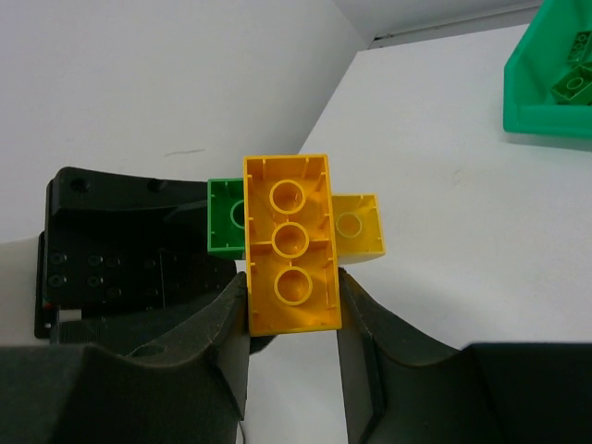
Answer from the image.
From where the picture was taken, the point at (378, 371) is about 3 in away.
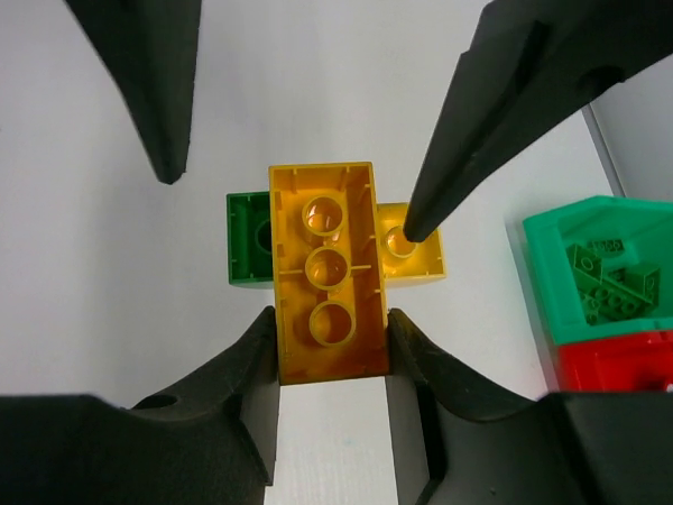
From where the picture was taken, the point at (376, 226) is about 5 in away.
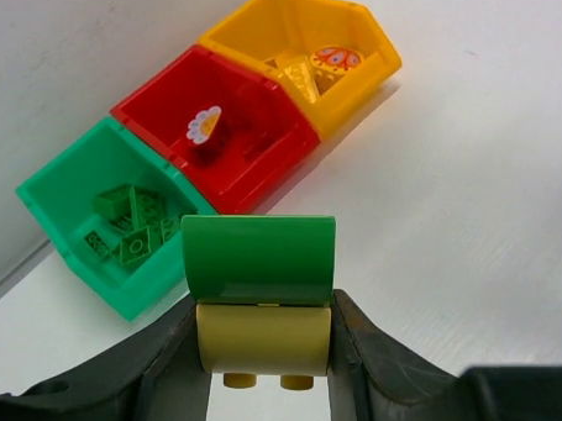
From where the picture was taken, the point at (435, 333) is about 14 in away.
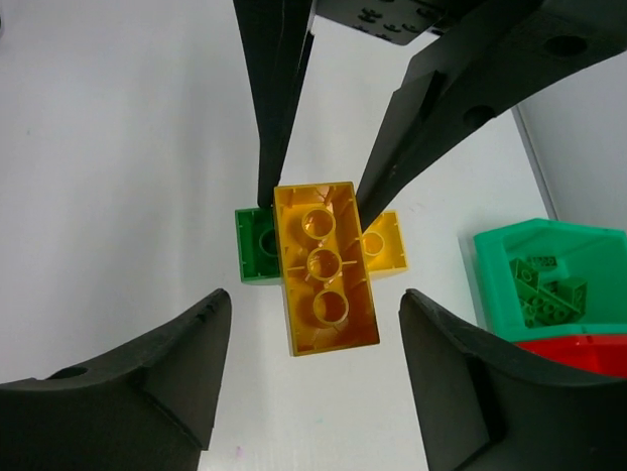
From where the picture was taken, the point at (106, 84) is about 15 in away.
